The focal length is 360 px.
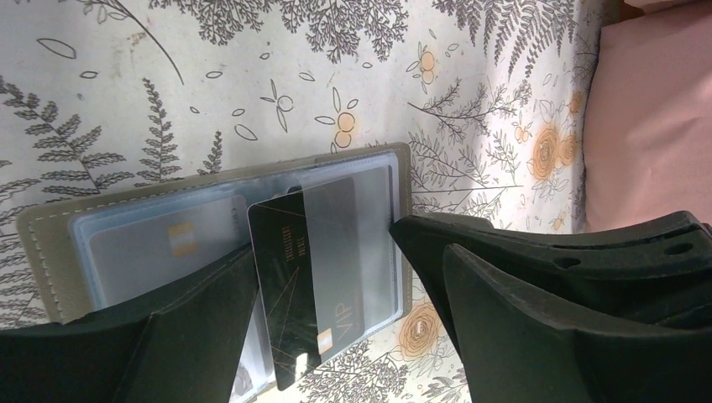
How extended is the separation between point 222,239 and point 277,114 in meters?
0.054

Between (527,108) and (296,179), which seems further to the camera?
(527,108)

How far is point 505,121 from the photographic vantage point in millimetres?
244

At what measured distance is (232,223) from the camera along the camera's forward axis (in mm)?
139

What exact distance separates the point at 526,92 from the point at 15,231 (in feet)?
0.912

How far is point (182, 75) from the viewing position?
123 millimetres

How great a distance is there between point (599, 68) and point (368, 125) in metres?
0.245

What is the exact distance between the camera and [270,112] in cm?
14.5

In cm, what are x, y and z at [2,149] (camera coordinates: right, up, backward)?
(-10.0, 1.6, -10.1)

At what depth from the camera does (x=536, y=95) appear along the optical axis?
26.1 centimetres

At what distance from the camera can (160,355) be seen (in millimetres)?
75

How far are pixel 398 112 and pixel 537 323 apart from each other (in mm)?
134

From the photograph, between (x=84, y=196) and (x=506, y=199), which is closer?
(x=84, y=196)

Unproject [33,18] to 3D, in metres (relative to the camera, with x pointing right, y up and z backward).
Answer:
(-0.090, 0.052, -0.099)

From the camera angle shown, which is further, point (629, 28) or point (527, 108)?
point (629, 28)

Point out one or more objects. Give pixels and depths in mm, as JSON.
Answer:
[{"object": "black card marked VIP", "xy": [286, 278], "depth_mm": 149}, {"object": "gold chip", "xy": [182, 239], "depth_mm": 128}, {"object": "flat grey-taupe bifold card holder", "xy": [42, 252], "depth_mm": 110}]

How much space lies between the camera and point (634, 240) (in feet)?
0.452

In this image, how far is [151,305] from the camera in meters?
0.083
